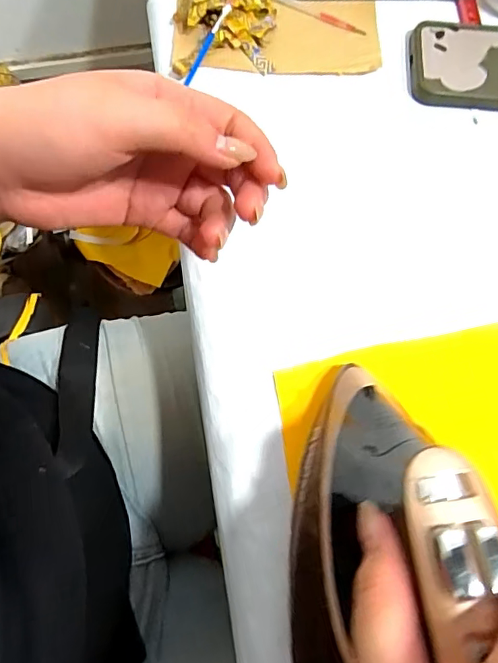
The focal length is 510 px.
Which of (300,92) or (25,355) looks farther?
(25,355)

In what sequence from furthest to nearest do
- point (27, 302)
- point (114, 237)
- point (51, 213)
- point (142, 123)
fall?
point (114, 237), point (27, 302), point (51, 213), point (142, 123)

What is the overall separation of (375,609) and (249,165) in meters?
0.184

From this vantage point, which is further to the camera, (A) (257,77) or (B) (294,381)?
(A) (257,77)

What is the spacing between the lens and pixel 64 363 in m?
0.447

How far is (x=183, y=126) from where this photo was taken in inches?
8.46

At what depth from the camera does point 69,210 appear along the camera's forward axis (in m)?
0.257

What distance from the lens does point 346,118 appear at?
40.2 cm

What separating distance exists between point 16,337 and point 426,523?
0.452 m

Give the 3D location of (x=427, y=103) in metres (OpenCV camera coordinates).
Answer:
(0.140, -0.180, 0.384)

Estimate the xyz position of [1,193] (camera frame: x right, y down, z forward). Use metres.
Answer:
(-0.118, -0.066, 0.237)

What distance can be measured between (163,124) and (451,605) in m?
0.210

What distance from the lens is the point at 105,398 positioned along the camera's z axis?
17.24 inches

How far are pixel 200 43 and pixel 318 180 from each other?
14.6 centimetres

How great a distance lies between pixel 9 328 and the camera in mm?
520

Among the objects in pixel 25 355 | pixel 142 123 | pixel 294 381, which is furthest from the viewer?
pixel 25 355

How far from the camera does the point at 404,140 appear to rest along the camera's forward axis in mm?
398

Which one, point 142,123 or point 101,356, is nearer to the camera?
point 142,123

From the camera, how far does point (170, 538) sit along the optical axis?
0.511 metres

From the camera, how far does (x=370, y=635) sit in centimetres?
17.6

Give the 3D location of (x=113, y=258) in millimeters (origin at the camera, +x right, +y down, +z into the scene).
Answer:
(-207, -114, 772)

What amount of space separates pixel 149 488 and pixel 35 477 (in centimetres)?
18.3

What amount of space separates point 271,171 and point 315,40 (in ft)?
0.816
